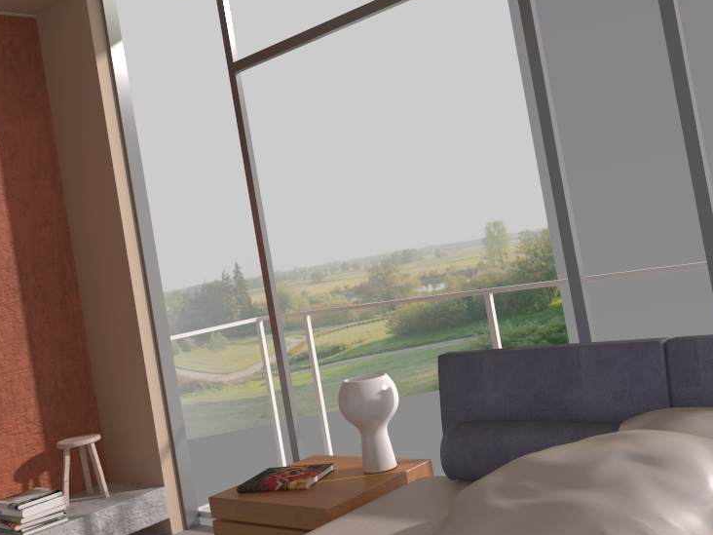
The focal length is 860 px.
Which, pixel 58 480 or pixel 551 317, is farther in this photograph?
pixel 551 317

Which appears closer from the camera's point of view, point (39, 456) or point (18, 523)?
point (18, 523)

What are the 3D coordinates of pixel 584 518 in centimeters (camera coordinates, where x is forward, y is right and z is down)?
(199, 52, 57)

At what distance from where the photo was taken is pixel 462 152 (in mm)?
22567

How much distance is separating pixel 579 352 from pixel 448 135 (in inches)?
797

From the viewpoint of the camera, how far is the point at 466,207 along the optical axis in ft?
74.0

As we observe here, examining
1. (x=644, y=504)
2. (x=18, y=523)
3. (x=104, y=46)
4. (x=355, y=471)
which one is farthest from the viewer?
(x=104, y=46)

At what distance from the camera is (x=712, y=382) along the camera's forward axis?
7.93 feet

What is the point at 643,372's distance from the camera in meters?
2.56

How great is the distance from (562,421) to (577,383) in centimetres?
14

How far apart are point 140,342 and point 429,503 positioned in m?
2.67

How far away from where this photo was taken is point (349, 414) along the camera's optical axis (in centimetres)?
315

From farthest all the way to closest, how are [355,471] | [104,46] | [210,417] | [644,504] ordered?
[210,417]
[104,46]
[355,471]
[644,504]

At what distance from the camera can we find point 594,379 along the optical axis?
266 centimetres

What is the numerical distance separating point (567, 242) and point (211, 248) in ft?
62.5

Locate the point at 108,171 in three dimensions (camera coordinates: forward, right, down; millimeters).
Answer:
(4927, -1417, -547)

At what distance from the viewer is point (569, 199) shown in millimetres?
3145

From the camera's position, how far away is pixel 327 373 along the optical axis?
22.0m

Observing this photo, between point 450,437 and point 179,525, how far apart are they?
2.64 metres

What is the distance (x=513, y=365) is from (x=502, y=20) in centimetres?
2133

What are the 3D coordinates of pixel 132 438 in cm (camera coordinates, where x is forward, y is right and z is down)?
(507, -130, 99)

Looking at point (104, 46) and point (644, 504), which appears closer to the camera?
point (644, 504)

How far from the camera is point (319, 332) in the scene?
72.2 ft
